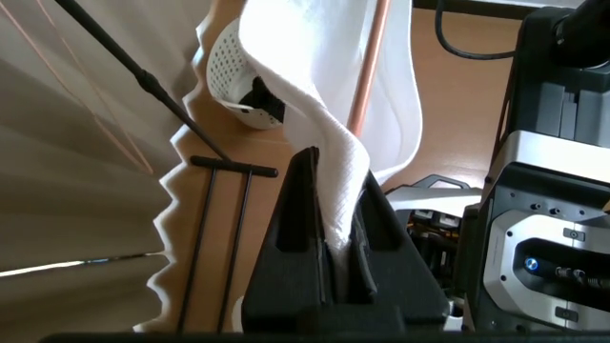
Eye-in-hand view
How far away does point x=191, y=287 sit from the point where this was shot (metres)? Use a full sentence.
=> The distance between the lens and point x=191, y=287 is 1.308 m.
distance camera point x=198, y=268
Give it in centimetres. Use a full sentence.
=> In this image, the depth of point x=198, y=268 is roughly 133.0 cm.
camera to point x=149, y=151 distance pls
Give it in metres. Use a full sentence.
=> The estimated depth of point x=149, y=151 from the camera is 1.142 m.
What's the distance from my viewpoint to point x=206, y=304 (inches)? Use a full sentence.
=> The depth of point x=206, y=304 is 51.2 in.
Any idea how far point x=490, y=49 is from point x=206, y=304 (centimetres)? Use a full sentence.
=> The distance from point x=490, y=49 to point x=206, y=304 is 177.4 cm.
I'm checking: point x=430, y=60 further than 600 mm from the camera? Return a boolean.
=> true
